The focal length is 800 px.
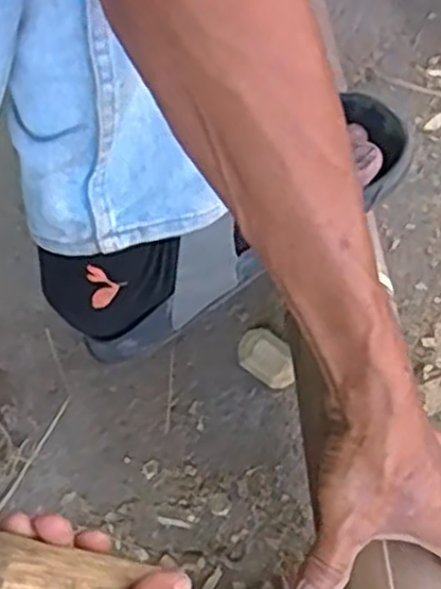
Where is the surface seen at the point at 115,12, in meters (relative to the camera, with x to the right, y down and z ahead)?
(-0.042, -0.114, 0.340)

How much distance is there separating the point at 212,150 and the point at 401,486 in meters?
0.192

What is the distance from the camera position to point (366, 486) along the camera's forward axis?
1.311 feet

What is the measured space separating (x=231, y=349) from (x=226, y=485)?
11.2 centimetres

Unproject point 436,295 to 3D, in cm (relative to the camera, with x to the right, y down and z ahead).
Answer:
(17.8, 0.2, 65.3)

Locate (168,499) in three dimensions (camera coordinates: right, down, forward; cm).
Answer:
(-4.0, 15.7, 60.7)

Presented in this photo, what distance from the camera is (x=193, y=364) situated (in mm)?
654

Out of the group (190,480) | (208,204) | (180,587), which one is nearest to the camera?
(180,587)

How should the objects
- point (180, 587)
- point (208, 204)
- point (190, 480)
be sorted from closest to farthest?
point (180, 587) → point (208, 204) → point (190, 480)

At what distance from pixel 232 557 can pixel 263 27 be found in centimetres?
40.0

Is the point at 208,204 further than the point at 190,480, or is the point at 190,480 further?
the point at 190,480

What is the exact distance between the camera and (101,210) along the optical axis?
50.3 cm

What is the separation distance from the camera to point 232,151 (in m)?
0.347

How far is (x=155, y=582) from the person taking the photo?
362 mm

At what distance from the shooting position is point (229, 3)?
0.309m

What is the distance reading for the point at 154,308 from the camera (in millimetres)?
584

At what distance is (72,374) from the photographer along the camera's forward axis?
2.186 feet

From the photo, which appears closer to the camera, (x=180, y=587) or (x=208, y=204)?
(x=180, y=587)

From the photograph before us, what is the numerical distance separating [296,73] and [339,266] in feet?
0.283

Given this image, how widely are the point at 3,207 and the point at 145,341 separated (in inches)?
8.94

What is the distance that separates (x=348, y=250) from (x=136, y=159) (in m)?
0.183

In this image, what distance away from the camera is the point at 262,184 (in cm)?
35.2

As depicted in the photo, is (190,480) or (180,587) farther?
(190,480)
